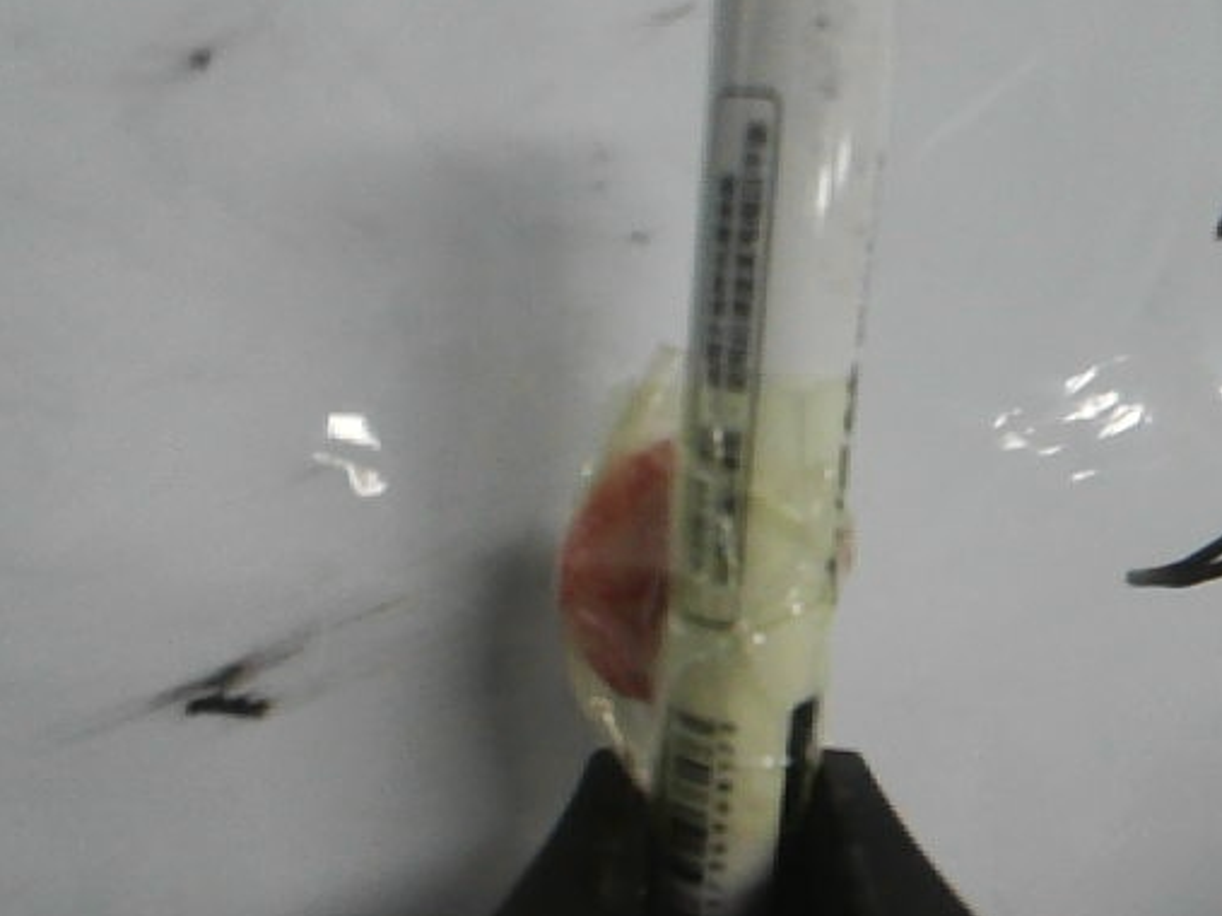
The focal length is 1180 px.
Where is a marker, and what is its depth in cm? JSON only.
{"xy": [801, 34], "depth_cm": 7.6}
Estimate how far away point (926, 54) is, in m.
0.148
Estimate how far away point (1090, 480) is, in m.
0.162
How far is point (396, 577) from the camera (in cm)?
12.9
